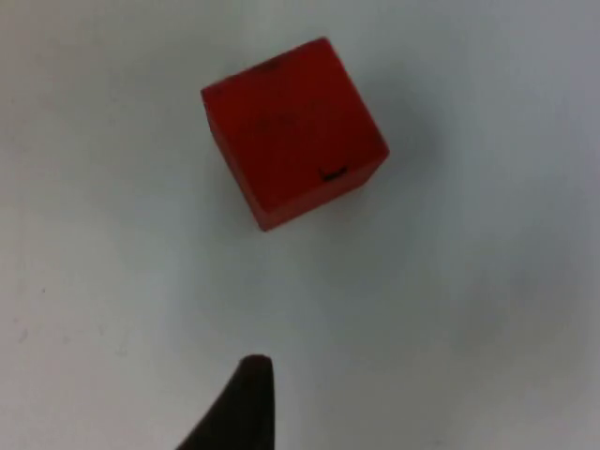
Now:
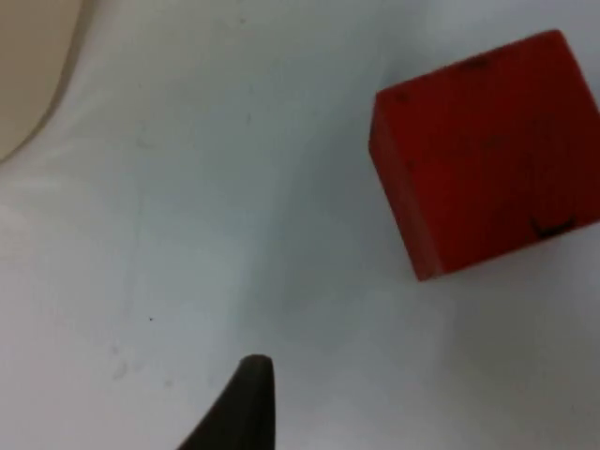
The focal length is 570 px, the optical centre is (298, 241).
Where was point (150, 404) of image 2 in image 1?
[51, 360]
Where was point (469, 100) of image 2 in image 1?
[267, 91]
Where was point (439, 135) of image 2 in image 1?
[249, 118]
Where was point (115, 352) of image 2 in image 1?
[15, 321]
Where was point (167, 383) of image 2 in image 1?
[63, 341]
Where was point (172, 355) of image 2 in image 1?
[65, 318]
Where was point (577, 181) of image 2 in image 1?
[346, 143]
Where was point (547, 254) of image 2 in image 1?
[353, 204]
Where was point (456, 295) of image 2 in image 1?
[290, 242]
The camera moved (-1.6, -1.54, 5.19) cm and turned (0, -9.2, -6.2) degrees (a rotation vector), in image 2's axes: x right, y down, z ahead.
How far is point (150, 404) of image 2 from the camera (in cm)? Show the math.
Match in image 1: (51, 360)
Lens distortion: small
Corrected for the turn = (51, 360) rotated by (0, 9.2, 6.2) degrees = (143, 332)
Parallax in y = 332 − 404 = -72 px
Pixels from centre = 332 − 241 = 91 px
Depth = (focal length × move down − pixels from centre × move ahead) / parallax = (570 × (-1.54) − 91 × 5.19) / (-72) = (-877.8 − 472.29) / (-72) = -1350.09 / (-72) = 18.8 cm
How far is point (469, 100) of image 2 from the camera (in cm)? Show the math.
Match in image 1: (267, 91)
Lens distortion: small
Corrected for the turn = (267, 91) rotated by (0, 9.2, 6.2) degrees = (375, 93)
Parallax in x = 375 − 469 = -94 px
Pixels from centre = 375 − 298 = 77 px
Depth = (focal length × move right − pixels from centre × move ahead) / parallax = (570 × (-1.6) − 77 × 5.19) / (-94) = (-912 − 399.63) / (-94) = -1311.63 / (-94) = 14.0 cm
